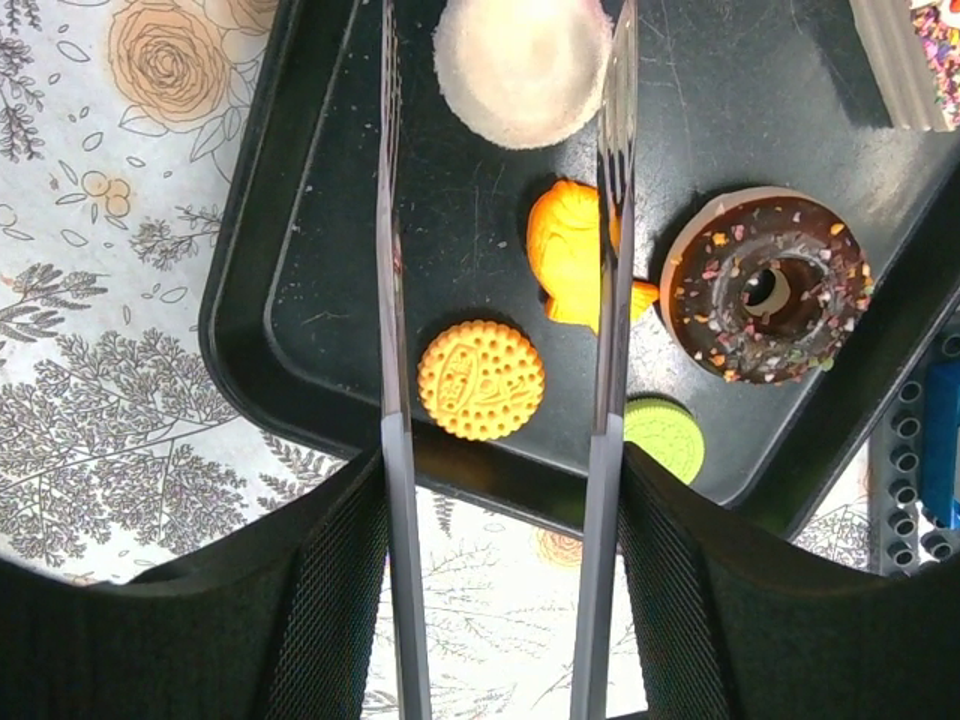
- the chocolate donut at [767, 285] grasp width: 6.5 centimeters.
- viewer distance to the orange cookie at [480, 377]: 24.1 centimeters.
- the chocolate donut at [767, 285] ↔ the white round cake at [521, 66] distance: 11.3 centimeters.
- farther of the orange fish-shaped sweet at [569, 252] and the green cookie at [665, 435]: The green cookie.
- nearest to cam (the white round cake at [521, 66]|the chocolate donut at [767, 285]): The white round cake.
